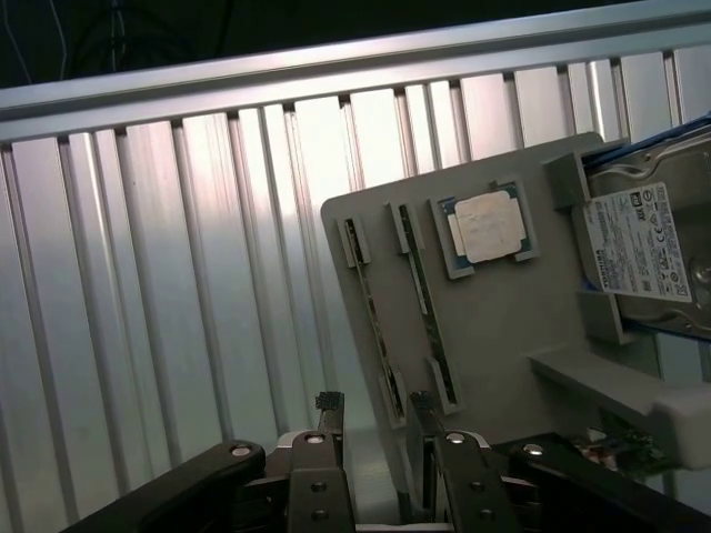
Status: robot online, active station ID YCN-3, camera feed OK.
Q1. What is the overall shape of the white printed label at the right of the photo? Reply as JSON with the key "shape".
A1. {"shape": "rectangle"}

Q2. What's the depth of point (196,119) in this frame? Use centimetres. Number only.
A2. 31.1

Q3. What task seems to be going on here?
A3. Handling computer parts in a holder

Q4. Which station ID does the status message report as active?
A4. YCN-3

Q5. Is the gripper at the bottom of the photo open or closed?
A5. The gripper is open.

